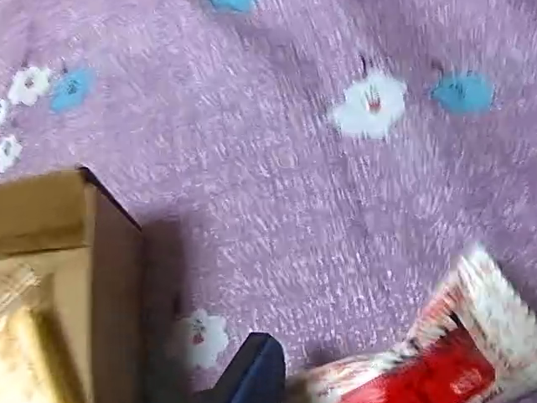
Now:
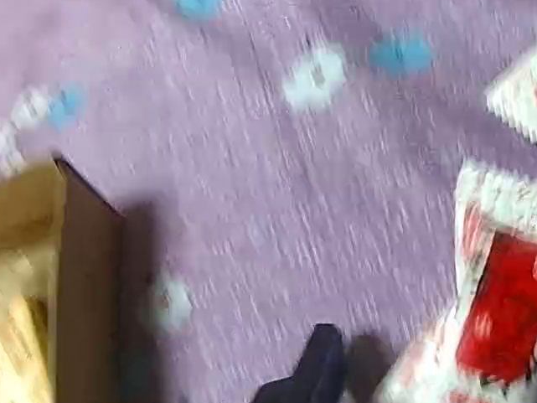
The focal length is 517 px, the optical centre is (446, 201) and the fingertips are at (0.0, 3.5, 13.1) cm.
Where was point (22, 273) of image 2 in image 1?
[24, 283]
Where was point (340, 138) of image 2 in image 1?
[399, 177]
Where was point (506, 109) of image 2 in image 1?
out of view
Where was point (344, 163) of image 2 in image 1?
[404, 206]
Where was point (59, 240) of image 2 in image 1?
[89, 263]
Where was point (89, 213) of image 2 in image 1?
[114, 230]
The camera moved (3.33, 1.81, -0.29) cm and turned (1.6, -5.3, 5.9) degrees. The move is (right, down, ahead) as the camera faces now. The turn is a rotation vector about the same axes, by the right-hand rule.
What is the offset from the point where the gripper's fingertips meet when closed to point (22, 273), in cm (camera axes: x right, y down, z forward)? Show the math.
Same point in image 1: (24, 283)
Lens distortion: too large to triangulate
Estimated depth ≈ 14.8 cm
Right of the camera ≈ -16.4 cm
Down from the camera ≈ 2.8 cm
From the fingertips = (right, down, depth) − fingertips = (-16.4, 2.8, 14.8) − (0.0, 3.5, 13.1) = (-16.4, -0.7, 1.7) cm
Between the fingers? no
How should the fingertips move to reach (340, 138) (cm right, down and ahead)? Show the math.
Same point in image 1: (399, 177)
Lens distortion: small
With the camera's turn undone = (399, 177) rotated by (-1.6, 5.3, -5.9) degrees = (445, 194)
Shift in x = 445 − 340 = 105 px
Pixels from centre = 445 − 446 = -1 px
Depth = (focal length × move right − pixels from centre × move ahead) ÷ shift = (517 × 3.33 − (-1) × (-0.29)) ÷ 105 = (1721.61 − 0.29) ÷ 105 = 1721.32 ÷ 105 = 16.4 cm
Right of the camera = (x − centre x) × depth ÷ focal length = (340 − 446) × 16.4 ÷ 517 = -3.4 cm
Down from the camera = (y − centre y) × depth ÷ focal length = (138 − 201) × 16.4 ÷ 517 = -2.0 cm
From the fingertips = (right, down, depth) − fingertips = (-3.4, -2.0, 16.4) − (0.0, 3.5, 13.1) = (-3.4, -5.5, 3.3) cm
Between the fingers? no
